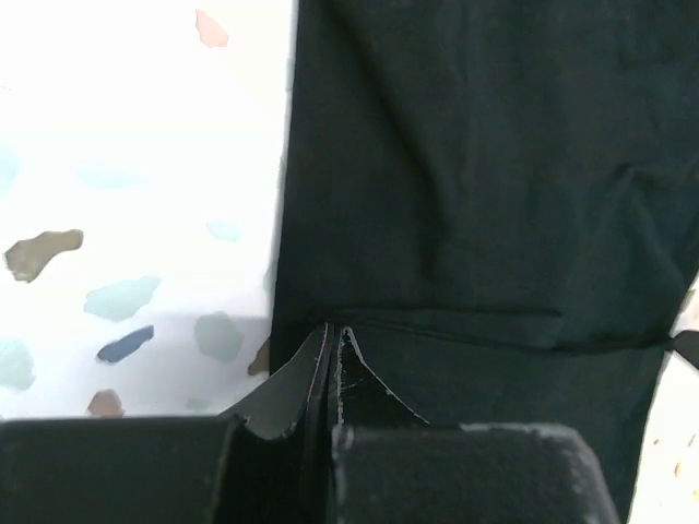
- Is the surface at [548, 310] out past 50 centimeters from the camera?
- No
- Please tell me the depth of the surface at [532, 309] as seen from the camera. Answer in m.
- Roughly 0.207 meters
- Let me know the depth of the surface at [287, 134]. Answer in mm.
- Roughly 134 millimeters
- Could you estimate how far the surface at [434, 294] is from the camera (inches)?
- Roughly 6.9 inches
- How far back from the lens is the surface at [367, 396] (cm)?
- Roughly 8.6 centimeters
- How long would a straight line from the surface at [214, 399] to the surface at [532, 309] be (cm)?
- Roughly 15.0 centimeters
